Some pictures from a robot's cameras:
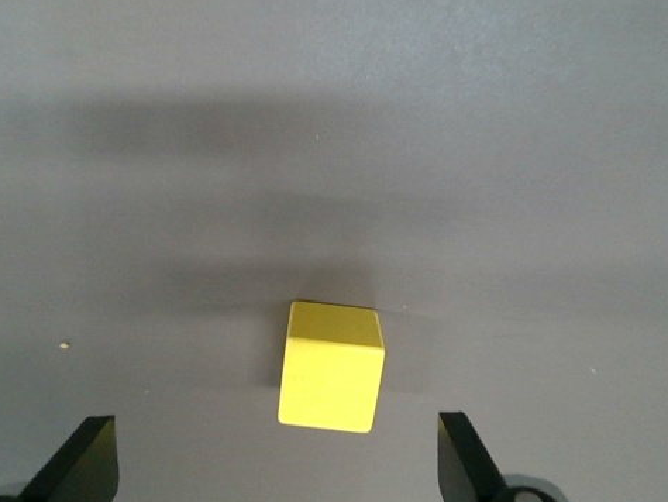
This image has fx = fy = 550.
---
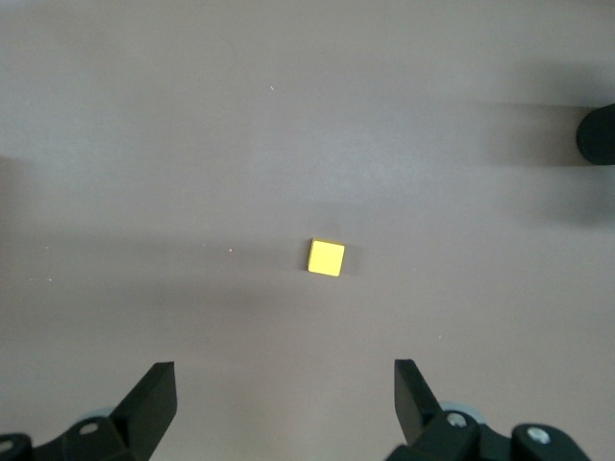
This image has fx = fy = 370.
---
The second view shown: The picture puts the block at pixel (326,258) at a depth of 22.9 inches.
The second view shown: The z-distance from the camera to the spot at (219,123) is 23.9 inches.
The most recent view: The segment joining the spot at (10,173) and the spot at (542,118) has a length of 34.9 inches.
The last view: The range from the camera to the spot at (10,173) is 24.1 inches.
